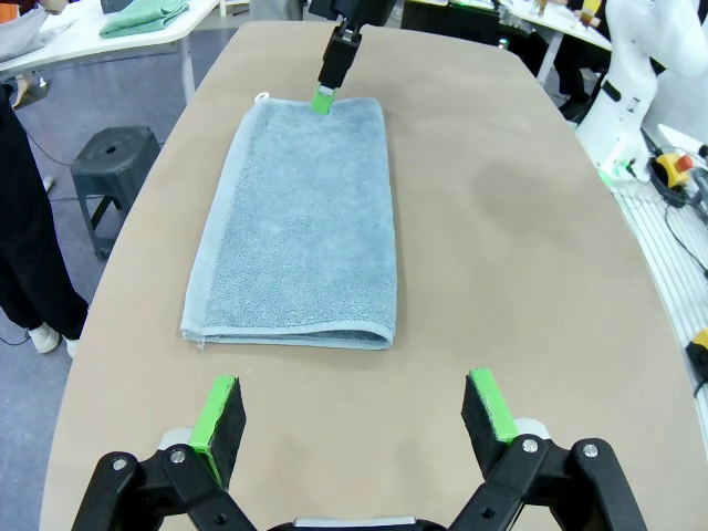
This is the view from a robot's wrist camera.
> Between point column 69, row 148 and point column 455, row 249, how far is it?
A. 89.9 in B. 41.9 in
A
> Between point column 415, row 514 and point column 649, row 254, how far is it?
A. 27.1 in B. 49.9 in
A
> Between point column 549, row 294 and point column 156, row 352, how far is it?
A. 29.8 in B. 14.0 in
B
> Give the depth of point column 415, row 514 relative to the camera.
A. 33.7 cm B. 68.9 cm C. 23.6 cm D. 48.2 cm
C
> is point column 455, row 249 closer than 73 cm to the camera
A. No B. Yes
B
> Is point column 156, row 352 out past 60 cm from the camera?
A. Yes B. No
B
